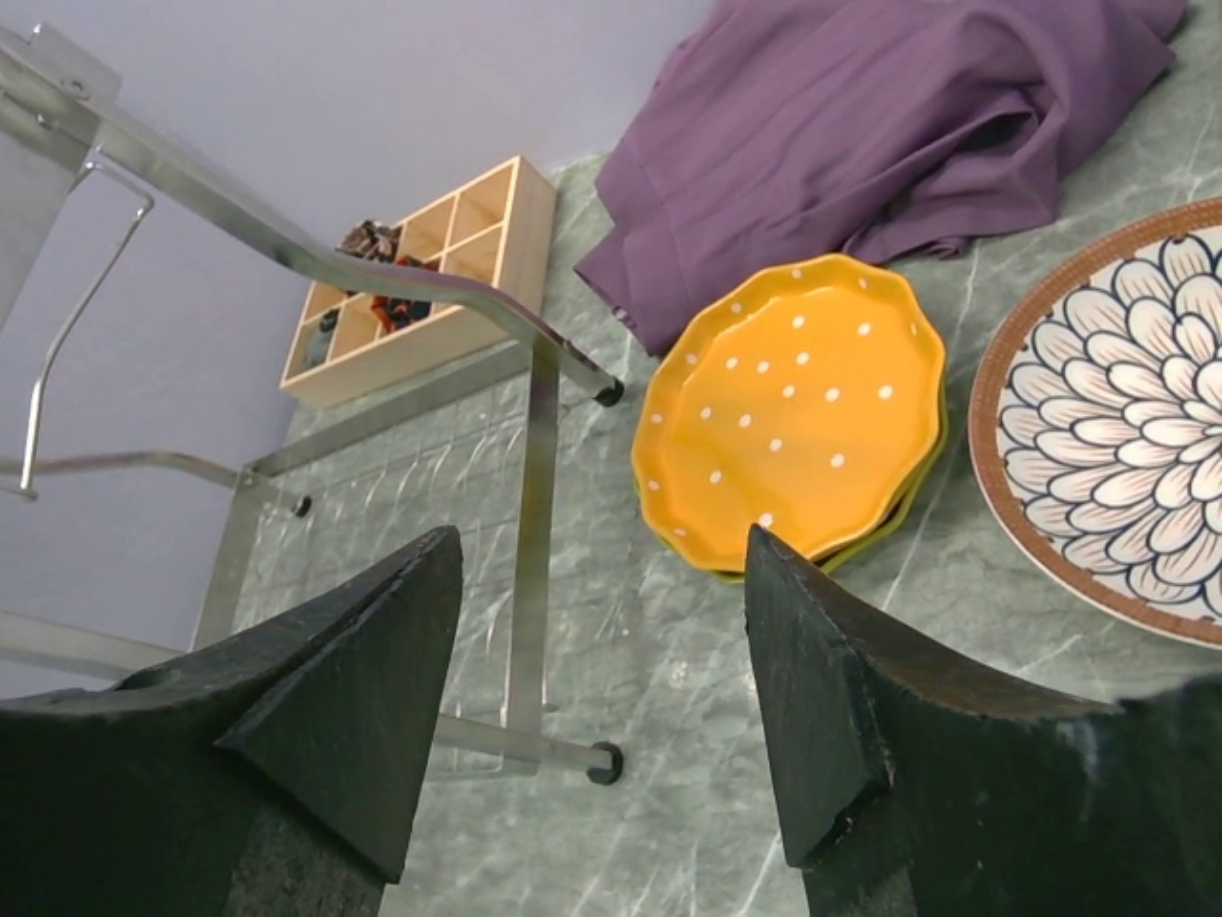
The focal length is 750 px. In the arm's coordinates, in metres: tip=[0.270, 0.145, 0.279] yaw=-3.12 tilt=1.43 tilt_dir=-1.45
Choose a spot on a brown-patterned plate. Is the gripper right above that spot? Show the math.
Brown-patterned plate: pixel (1096, 396)
Going straight down, the gripper lands at: (965, 740)
Error right in the picture ≈ 0.094 m
Error up in the picture ≈ 0.140 m
Picture right, in the arm's axes = (cos(yaw), sin(yaw)) = (cos(-3.12), sin(-3.12)) = (-1.000, -0.022)
Picture up, in the arm's axes = (-sin(yaw), cos(yaw)) = (0.022, -1.000)
Move = error right × picture right + error up × picture up = 0.094 × (-1.000, -0.022) + 0.140 × (0.022, -1.000) = (-0.091, -0.142) m
New position = tip + move = (0.270, 0.145) + (-0.091, -0.142) = (0.179, 0.003) m
Length of the move = √((-0.091)² + (-0.142)²) = 0.169 m
Lined up (within 0.02 m)? 0.169 ≥ 0.02, so no
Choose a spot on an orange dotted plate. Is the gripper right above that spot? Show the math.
Orange dotted plate: pixel (791, 411)
Going straight down, the gripper lands at: (965, 740)
Error right in the picture ≈ -0.050 m
Error up in the picture ≈ 0.179 m
Picture right, in the arm's axes = (cos(yaw), sin(yaw)) = (cos(-3.12), sin(-3.12)) = (-1.000, -0.022)
Picture up, in the arm's axes = (-sin(yaw), cos(yaw)) = (0.022, -1.000)
Move = error right × picture right + error up × picture up = -0.050 × (-1.000, -0.022) + 0.179 × (0.022, -1.000) = (0.054, -0.178) m
New position = tip + move = (0.270, 0.145) + (0.054, -0.178) = (0.324, -0.033) m
Length of the move = √(0.054² + (-0.178)²) = 0.186 m
Lined up (within 0.02 m)? 0.186 ≥ 0.02, so no
